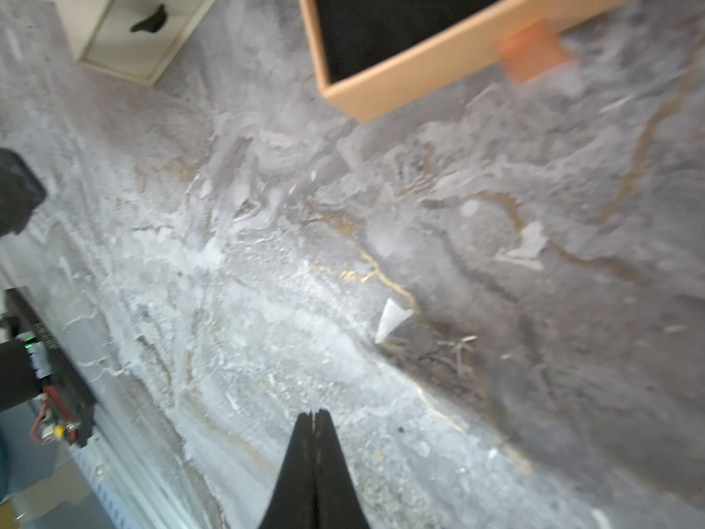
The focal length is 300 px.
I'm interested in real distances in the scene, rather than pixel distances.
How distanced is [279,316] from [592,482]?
12.1 centimetres

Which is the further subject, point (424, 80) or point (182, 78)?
point (182, 78)

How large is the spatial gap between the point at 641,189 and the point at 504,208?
0.096 feet

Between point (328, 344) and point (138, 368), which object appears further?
point (138, 368)

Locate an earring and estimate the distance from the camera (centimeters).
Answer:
(461, 342), 10.9 centimeters

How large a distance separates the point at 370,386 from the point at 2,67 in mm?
399

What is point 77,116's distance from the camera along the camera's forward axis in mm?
186

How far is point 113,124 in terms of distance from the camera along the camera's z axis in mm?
170

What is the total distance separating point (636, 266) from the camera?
8.8 cm

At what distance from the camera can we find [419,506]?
0.415 feet

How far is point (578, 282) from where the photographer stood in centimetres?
9.3

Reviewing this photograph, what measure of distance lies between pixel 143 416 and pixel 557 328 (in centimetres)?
27.0

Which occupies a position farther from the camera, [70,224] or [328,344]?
[70,224]

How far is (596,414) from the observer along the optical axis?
0.097 metres

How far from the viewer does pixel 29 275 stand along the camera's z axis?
0.896 feet

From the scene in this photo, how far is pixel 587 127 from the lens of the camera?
0.284 ft

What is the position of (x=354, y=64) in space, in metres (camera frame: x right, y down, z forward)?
(0.000, -0.048, 0.075)

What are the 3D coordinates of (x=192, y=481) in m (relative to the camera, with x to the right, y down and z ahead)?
(-0.114, 0.144, 0.198)
